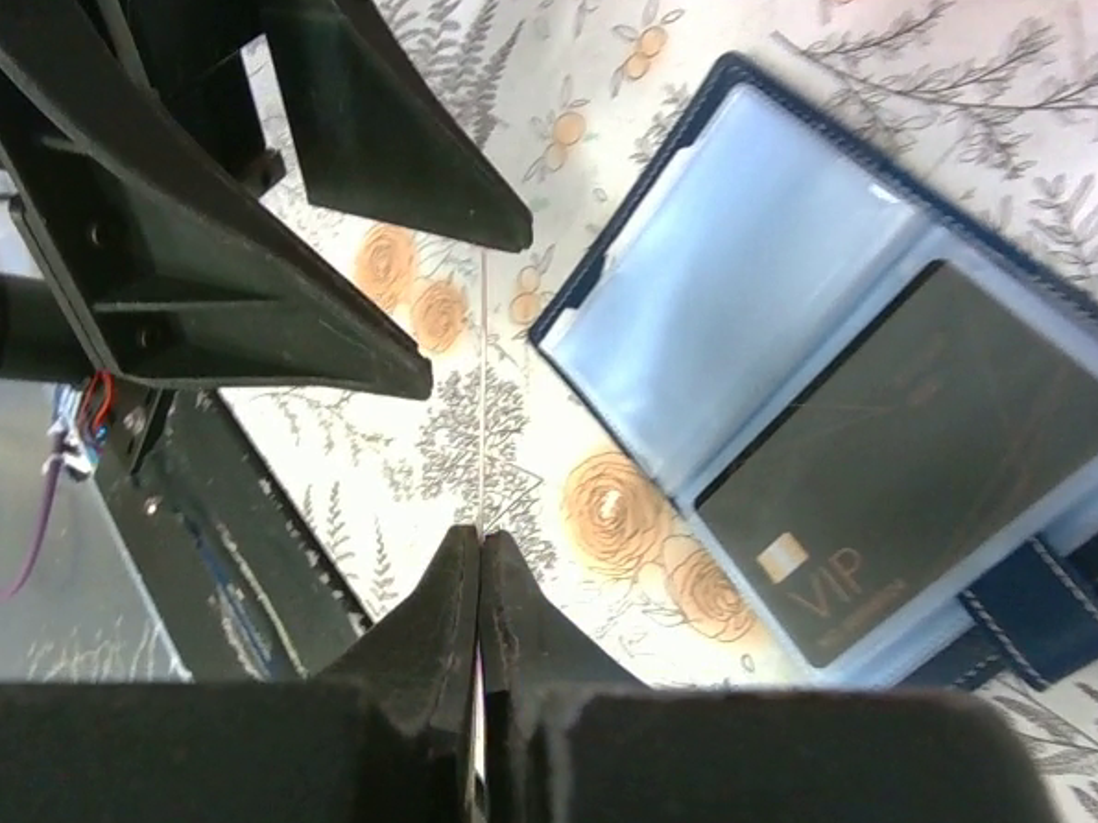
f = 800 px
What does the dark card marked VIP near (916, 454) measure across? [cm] About 5.2 centimeters.
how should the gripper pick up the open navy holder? pinch it gently by its stitched edge so the clear sleeves don't get scratched or creased.
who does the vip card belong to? can't tell from the photo
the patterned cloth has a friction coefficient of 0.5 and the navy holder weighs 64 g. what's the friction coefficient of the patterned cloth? 0.5
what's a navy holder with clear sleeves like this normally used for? keeping cards or documents in
